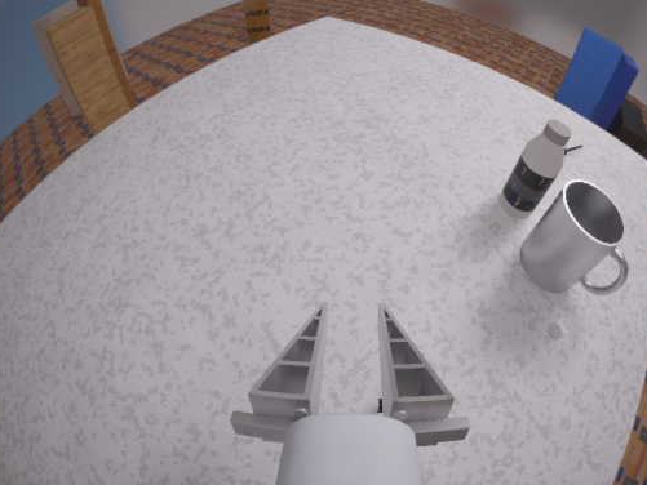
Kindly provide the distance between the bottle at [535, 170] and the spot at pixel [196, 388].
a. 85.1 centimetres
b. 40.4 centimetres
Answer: b. 40.4 centimetres
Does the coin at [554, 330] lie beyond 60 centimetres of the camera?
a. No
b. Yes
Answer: a. No
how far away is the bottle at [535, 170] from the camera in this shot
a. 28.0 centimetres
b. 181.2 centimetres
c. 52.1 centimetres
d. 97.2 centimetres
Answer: a. 28.0 centimetres
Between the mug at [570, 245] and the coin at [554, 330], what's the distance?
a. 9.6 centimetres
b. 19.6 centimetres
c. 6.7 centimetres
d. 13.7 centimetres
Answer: a. 9.6 centimetres
